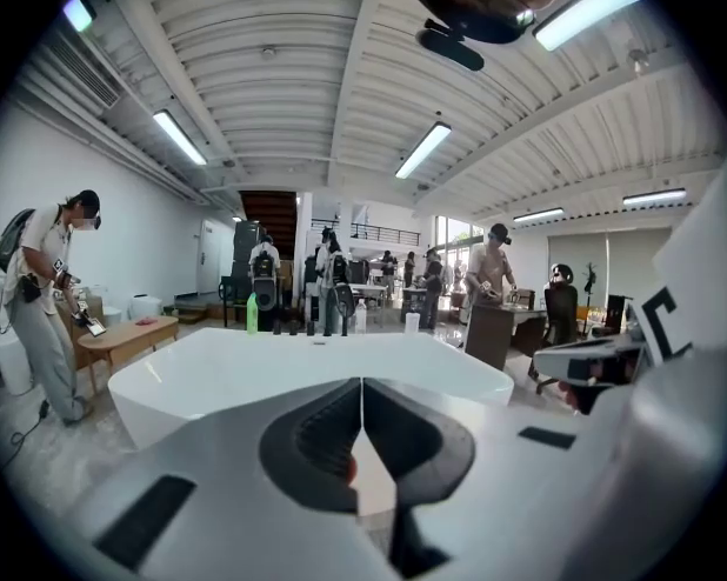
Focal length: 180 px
The scene depth at the bathtub at 224,367 is 0.57 m.
The nearer to the camera, of pixel 413,305 and pixel 329,168, is pixel 329,168.
Looking through the camera, pixel 278,231 is about 3.91 m away.
Looking at pixel 454,294 and pixel 361,366, what sits nearer the lens is pixel 361,366.
Of the pair pixel 345,161 and pixel 408,218, the one farther out is pixel 408,218.
The segment joining pixel 408,218 and the bathtub at 224,367 has a length of 7.07 m.
The actual distance between pixel 329,168 and pixel 278,231 is close to 2.13 m.
